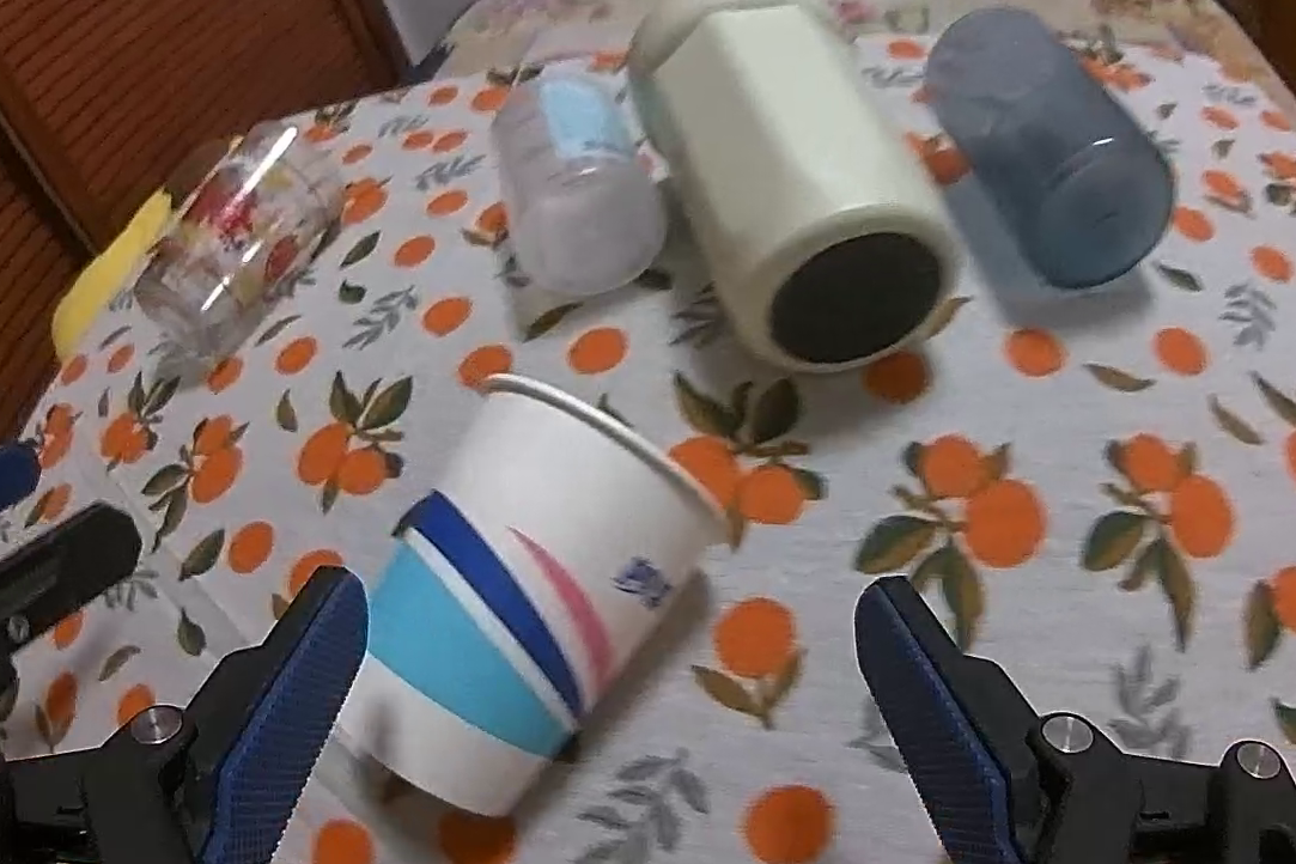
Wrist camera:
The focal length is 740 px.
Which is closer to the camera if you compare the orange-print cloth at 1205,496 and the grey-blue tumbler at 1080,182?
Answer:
In this photo, of the orange-print cloth at 1205,496 and the grey-blue tumbler at 1080,182, the one closer to the camera is the orange-print cloth.
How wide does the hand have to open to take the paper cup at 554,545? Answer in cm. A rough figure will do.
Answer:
The physical width of the paper cup at 554,545 comes out to 6 cm.
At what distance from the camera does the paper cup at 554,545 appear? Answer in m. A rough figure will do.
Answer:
The depth of the paper cup at 554,545 is 0.14 m.
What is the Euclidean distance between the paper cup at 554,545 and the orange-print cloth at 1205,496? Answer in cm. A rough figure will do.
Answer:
In the real scene, the paper cup at 554,545 and the orange-print cloth at 1205,496 are separated by 18 cm, point to point.
